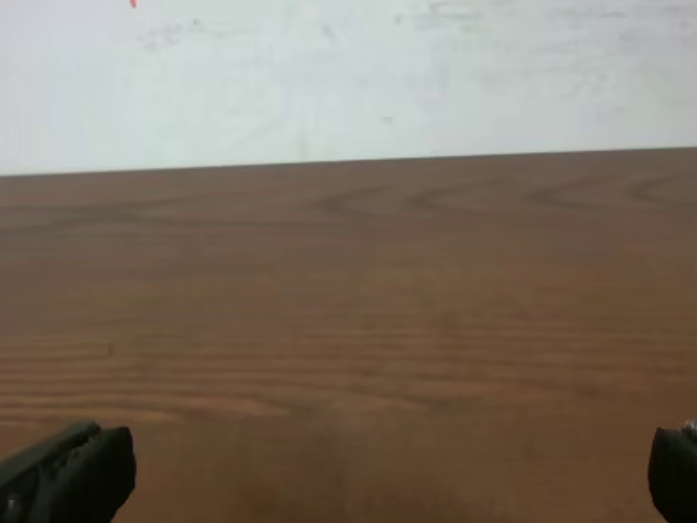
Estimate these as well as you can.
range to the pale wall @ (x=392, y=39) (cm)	55
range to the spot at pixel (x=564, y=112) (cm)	58
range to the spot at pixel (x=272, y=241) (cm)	49
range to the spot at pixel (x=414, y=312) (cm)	39
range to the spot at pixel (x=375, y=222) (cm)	50
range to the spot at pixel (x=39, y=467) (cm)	8
